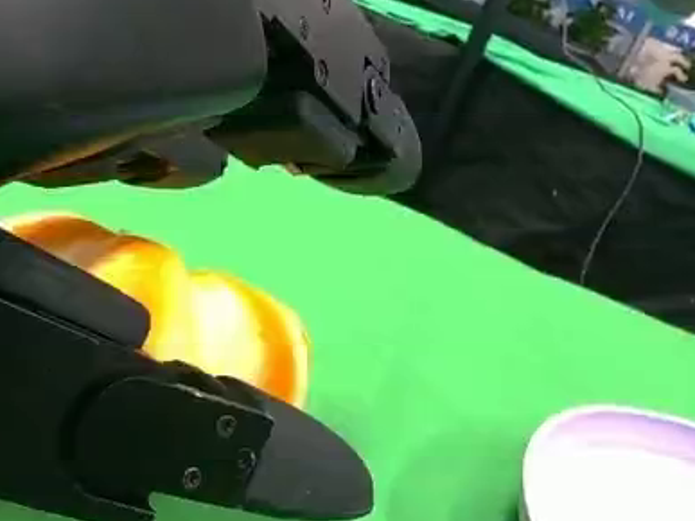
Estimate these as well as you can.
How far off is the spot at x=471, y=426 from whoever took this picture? Roughly 10.4 inches
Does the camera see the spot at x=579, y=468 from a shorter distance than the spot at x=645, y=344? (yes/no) Yes
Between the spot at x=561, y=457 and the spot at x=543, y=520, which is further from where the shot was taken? The spot at x=561, y=457
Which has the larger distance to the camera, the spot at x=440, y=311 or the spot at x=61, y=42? The spot at x=440, y=311
